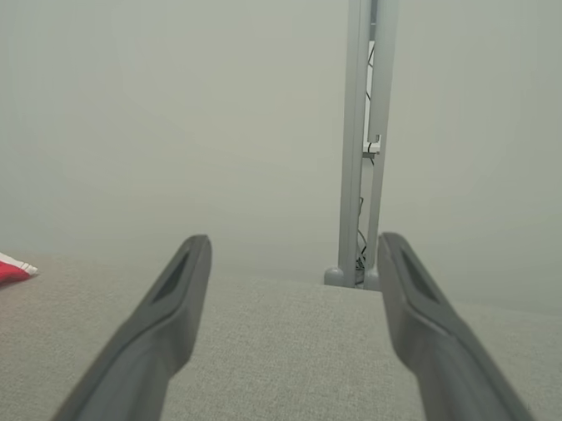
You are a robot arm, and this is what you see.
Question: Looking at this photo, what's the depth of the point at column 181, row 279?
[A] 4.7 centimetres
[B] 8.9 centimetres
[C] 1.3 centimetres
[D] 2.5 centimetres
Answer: [B] 8.9 centimetres

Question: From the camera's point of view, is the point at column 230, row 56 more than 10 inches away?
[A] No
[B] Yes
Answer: [B] Yes

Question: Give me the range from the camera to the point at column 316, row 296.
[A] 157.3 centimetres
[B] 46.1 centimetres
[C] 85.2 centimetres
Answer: [B] 46.1 centimetres

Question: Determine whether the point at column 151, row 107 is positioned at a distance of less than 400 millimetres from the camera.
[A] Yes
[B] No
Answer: [B] No

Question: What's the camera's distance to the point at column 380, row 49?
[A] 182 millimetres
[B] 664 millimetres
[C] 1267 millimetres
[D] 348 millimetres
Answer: [B] 664 millimetres

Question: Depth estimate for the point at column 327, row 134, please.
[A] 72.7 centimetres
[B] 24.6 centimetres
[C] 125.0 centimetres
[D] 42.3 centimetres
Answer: [A] 72.7 centimetres

